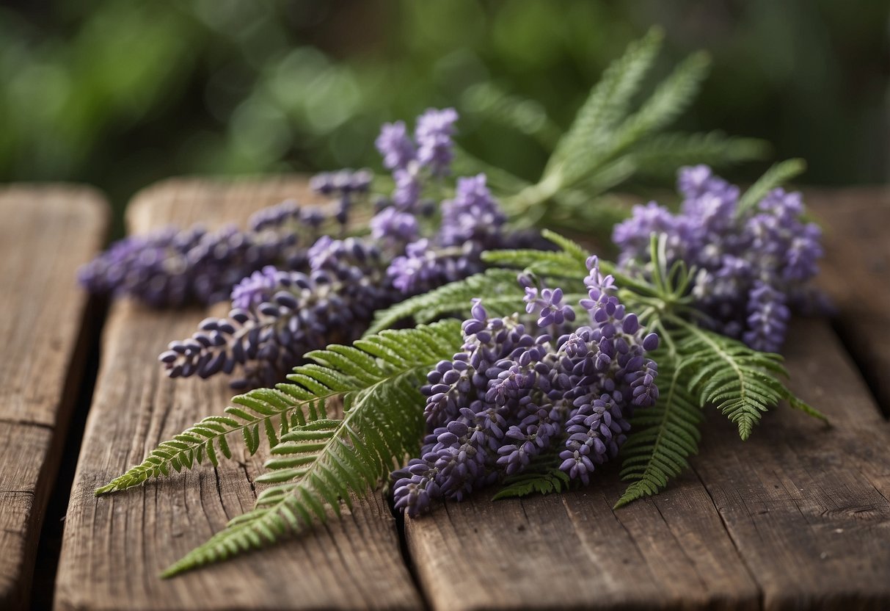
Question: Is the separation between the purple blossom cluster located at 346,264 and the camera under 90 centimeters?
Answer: yes

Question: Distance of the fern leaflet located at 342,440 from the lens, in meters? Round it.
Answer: The depth is 0.44 meters.

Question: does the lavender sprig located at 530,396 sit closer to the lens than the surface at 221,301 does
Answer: yes

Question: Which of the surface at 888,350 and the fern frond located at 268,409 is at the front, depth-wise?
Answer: It looks like the fern frond located at 268,409 is nearer.

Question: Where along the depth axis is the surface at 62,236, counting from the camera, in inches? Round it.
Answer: About 26 inches from the camera.

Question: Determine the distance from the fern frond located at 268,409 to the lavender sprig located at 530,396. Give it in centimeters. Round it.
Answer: Best guess: 8 centimeters.

